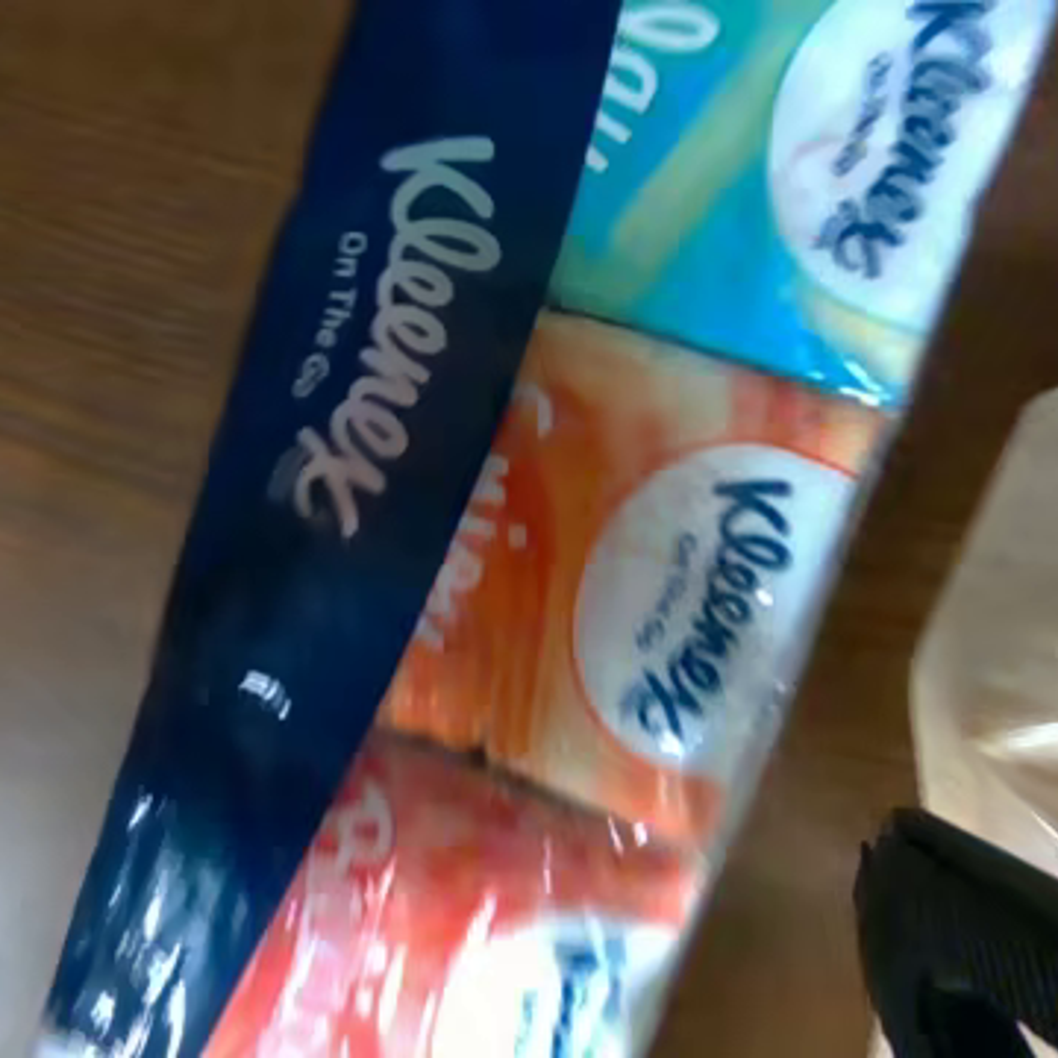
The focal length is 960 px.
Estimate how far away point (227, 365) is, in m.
0.167
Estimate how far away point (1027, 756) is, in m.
0.113
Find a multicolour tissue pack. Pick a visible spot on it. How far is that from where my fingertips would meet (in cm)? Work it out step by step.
Where the fingertips would meet: pixel (389, 868), depth ≈ 9.5 cm
Multicolour tissue pack: pixel (627, 221), depth ≈ 10.0 cm
Forward = object depth − fingertip depth = 10.0 − 9.5 = 0.5 cm
Right of the fingertips ≈ 2.5 cm
Down from the fingertips ≈ -6.6 cm
Total distance = √(forward² + right² + down²) = √(0.5² + 2.5² + (-6.6)²) = 7.1 cm
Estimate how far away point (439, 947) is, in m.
0.109
